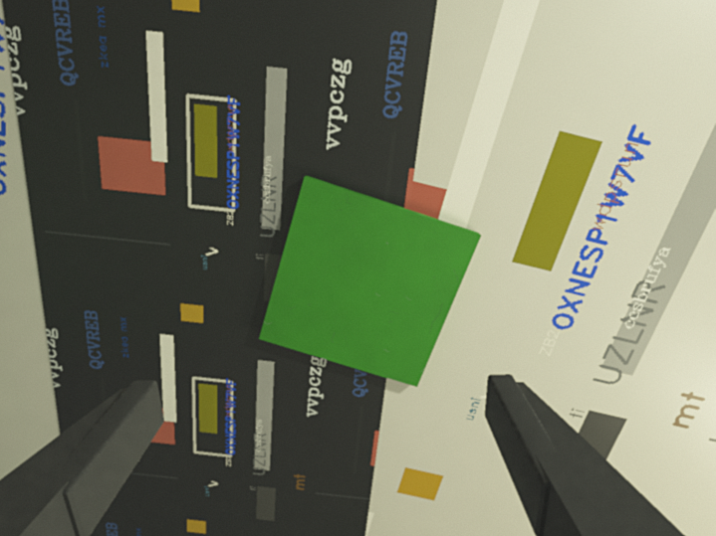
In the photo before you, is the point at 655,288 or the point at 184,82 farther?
the point at 655,288

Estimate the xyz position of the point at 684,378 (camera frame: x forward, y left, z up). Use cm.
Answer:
(26.2, -19.7, -6.7)

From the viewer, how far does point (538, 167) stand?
0.751ft

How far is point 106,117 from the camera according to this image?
0.229 metres

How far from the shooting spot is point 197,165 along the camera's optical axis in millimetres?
235

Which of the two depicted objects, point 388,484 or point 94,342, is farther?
point 388,484

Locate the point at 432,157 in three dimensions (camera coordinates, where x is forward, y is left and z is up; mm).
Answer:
(229, -39, 58)

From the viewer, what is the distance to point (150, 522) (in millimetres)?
312

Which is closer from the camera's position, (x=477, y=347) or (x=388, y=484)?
(x=477, y=347)

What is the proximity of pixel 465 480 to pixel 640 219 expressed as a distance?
196 mm

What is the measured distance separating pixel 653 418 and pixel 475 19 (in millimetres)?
257

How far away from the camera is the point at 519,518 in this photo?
299 millimetres

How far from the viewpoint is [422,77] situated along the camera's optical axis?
8.55 inches

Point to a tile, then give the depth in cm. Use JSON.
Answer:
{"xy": [365, 281], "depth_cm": 24.4}

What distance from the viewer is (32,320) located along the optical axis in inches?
10.53

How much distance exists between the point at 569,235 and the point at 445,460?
0.539 feet

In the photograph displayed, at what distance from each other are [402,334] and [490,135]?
0.119 m

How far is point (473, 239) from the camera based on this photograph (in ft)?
0.768
